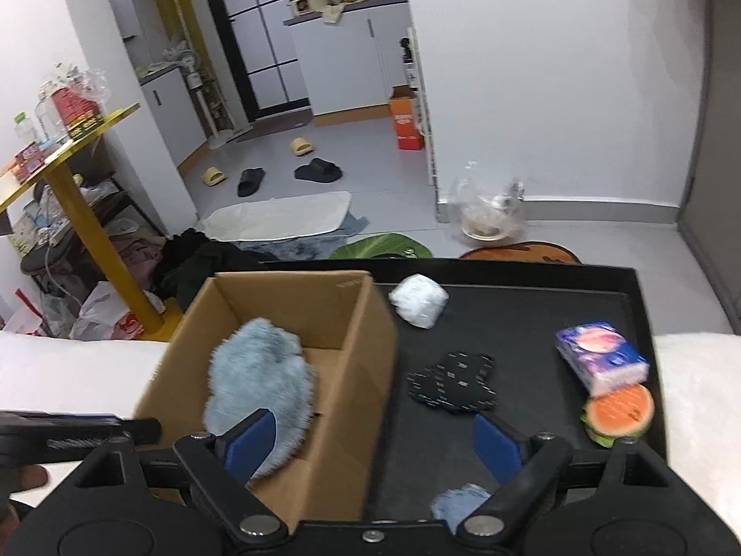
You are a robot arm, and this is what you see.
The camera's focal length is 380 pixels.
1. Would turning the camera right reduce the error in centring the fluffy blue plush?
No
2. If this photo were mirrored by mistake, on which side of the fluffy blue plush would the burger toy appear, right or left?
Left
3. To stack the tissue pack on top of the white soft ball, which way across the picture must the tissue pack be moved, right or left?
Left
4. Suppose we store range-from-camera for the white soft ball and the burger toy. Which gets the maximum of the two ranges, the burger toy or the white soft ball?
The white soft ball
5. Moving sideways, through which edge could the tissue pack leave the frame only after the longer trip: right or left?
Left
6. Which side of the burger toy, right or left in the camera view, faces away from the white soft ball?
Right
